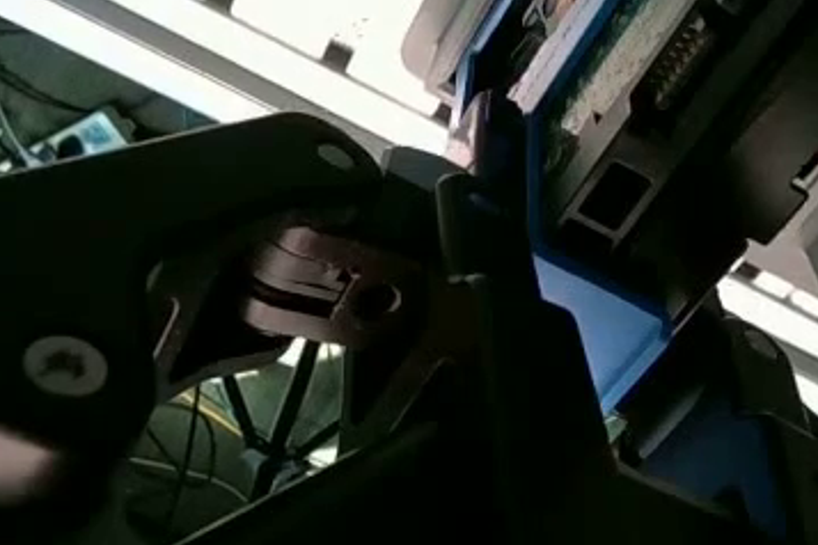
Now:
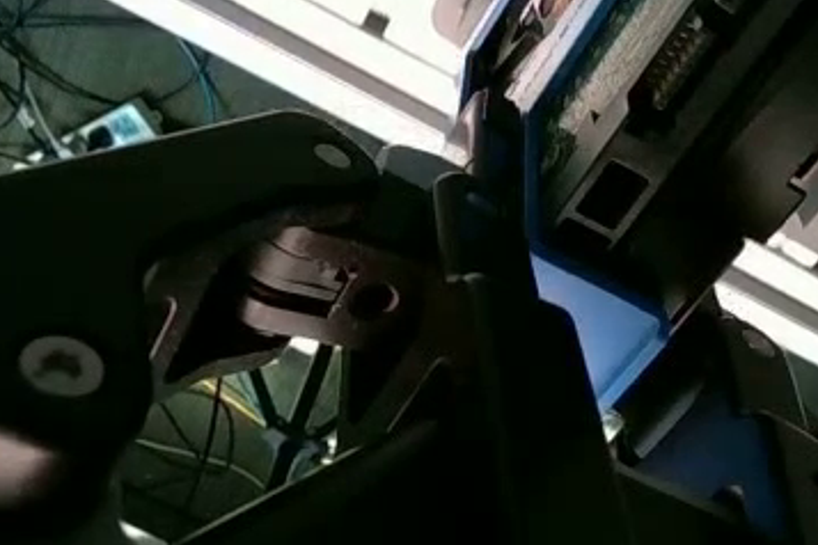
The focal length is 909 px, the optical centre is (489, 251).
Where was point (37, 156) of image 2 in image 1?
[6, 166]
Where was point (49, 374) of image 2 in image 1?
on the gripper
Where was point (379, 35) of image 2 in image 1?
[341, 70]
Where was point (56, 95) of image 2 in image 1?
[24, 103]
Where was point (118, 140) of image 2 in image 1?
[89, 149]
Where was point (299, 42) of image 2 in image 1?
[252, 78]
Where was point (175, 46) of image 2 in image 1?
hidden
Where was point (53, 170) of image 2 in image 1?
on the gripper
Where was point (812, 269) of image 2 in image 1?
out of view
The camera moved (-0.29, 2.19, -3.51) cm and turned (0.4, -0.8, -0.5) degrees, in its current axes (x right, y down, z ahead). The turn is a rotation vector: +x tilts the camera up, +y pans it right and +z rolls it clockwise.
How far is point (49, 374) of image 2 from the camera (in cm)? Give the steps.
Match in image 1: it moves with the camera, so can't triangulate
Depth ≈ 6.8 cm
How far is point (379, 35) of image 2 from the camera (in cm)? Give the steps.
Match in image 1: (341, 70)
Lens distortion: small
Without the rotation = (341, 70) rotated by (-0.4, 0.8, 0.5) degrees = (356, 76)
Parallax in y = 76 - 35 = 41 px
Pixels from centre = 76 - 251 = -175 px
Depth = (focal length × move down - pixels from centre × move ahead) / parallax = (909 × 2.19 - (-175) × (-3.51)) / 41 = (1990.71 - 614.25) / 41 = 1376.46 / 41 = 33.6 cm
